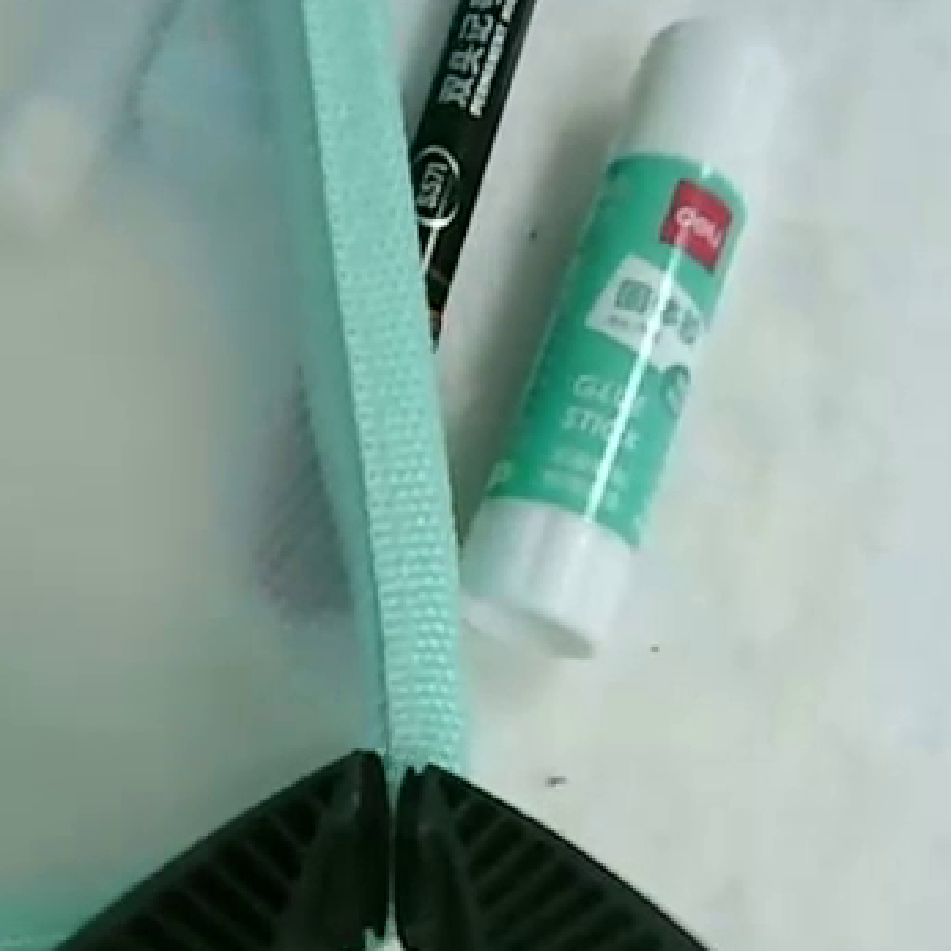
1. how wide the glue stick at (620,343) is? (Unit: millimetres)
19 millimeters
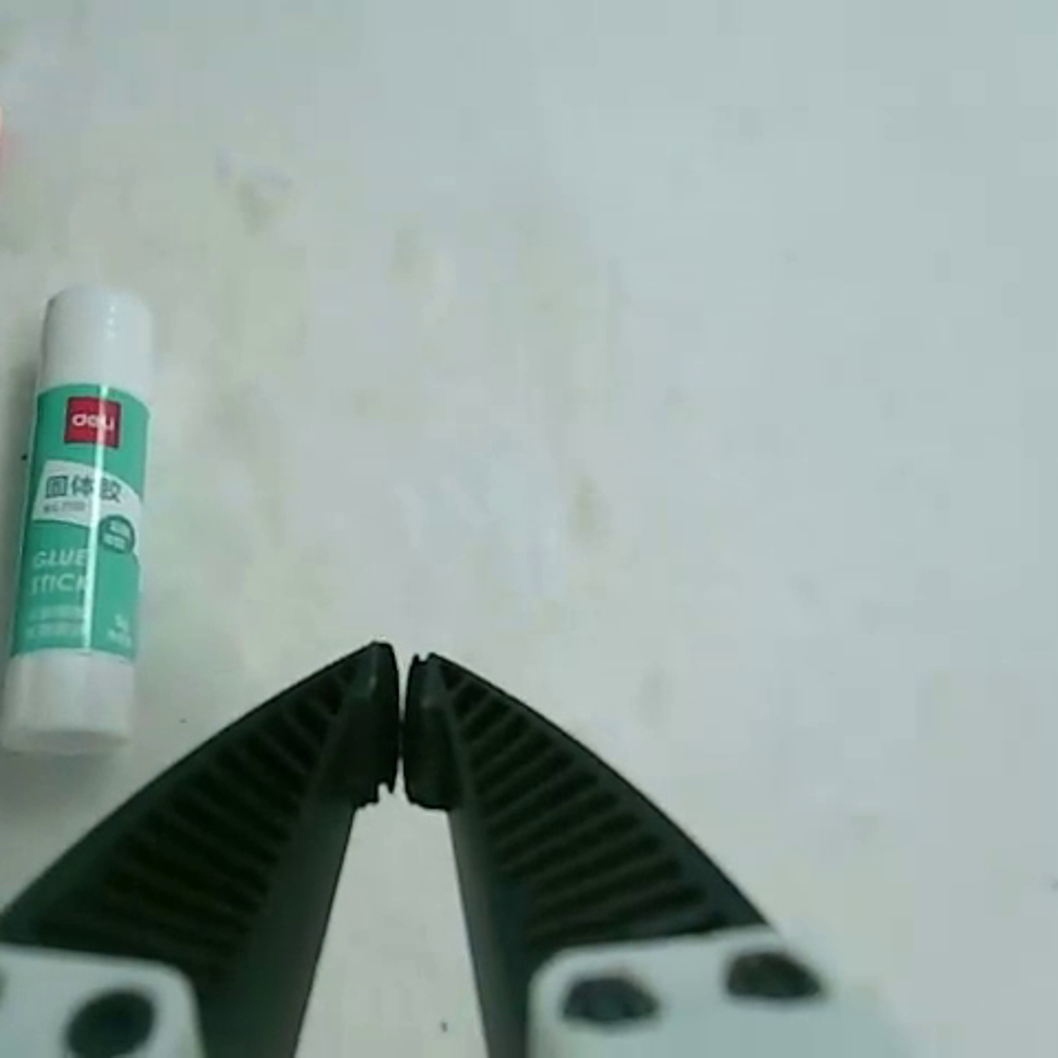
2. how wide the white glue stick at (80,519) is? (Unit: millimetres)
20 millimeters
